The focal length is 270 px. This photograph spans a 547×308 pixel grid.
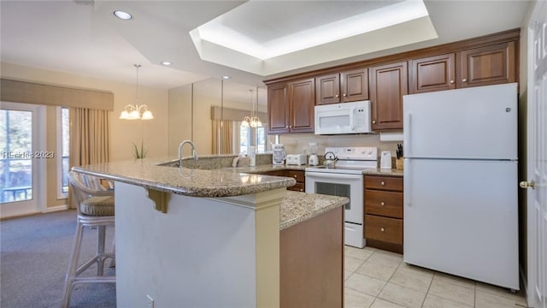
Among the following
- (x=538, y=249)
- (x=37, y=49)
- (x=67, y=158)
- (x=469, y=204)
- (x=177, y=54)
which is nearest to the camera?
(x=538, y=249)

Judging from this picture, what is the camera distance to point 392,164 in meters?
3.38

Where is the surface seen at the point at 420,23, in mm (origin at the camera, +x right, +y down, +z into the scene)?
(1450, -1282, 2699)

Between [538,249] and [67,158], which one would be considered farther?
[67,158]

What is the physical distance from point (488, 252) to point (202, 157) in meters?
2.73

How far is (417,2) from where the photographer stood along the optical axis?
8.25 feet

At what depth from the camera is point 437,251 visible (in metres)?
2.41

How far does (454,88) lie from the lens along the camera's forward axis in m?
2.78

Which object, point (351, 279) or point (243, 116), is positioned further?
point (243, 116)

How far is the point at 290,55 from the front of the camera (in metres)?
3.75

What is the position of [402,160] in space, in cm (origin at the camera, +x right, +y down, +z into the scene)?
(150, 7, 321)

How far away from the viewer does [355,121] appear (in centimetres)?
338

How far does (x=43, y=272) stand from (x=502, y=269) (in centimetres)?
389

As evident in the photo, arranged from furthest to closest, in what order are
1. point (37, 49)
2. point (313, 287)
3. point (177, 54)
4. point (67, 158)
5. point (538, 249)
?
1. point (67, 158)
2. point (37, 49)
3. point (177, 54)
4. point (538, 249)
5. point (313, 287)

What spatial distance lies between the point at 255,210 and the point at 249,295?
29 cm

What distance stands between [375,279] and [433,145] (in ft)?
4.17

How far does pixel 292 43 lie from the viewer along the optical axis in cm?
357

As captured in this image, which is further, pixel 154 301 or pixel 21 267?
pixel 21 267

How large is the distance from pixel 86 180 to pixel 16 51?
303 cm

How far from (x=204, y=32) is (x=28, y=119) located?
363cm

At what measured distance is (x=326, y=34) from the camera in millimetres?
3295

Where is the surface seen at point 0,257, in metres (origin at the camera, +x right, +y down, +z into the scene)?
(-2.83, 1.07, 2.84)

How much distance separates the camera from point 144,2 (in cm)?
198
